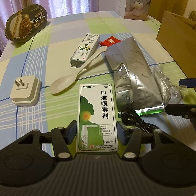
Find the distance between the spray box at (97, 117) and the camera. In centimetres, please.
~15.1 cm
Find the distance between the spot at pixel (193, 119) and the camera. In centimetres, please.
~9.8 cm
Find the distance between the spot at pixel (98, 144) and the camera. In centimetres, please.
~13.1 cm
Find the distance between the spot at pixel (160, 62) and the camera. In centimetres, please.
~27.3 cm
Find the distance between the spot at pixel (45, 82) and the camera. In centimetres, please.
~22.4 cm
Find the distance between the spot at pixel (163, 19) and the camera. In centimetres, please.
~25.7 cm
